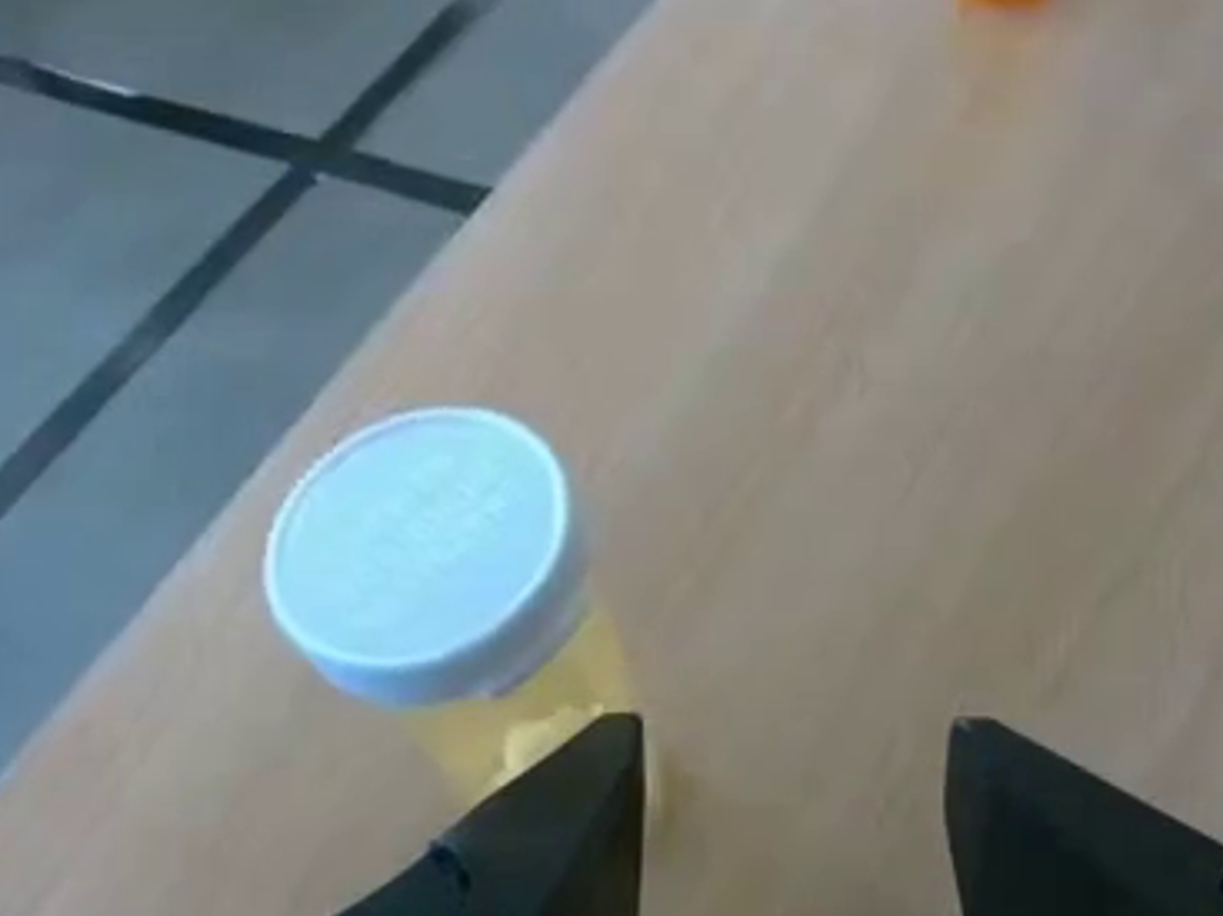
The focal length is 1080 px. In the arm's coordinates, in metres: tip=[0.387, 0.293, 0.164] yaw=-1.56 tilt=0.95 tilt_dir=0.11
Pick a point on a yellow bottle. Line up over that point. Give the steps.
Yellow bottle: pixel (428, 591)
Spot straight below the gripper: (833, 865)
Gap right in the picture ≈ -0.028 m
Gap up in the picture ≈ 0.001 m
Picture right, in the arm's axes = (cos(yaw), sin(yaw)) = (cos(-1.56), sin(-1.56)) = (0.011, -1.000)
Picture up, in the arm's axes = (-sin(yaw), cos(yaw)) = (1.000, 0.011)
Move = gap right × picture right + gap up × picture up = -0.028 × (0.011, -1.000) + 0.001 × (1.000, 0.011) = (0.001, 0.028) m
Goal = tip + move = (0.387, 0.293) + (0.001, 0.028) = (0.388, 0.321) m
Distance to move = √(0.001² + 0.028²) = 0.028 m
Lined up to begin with (within 0.02 m)? 0.028 ≥ 0.02, so no
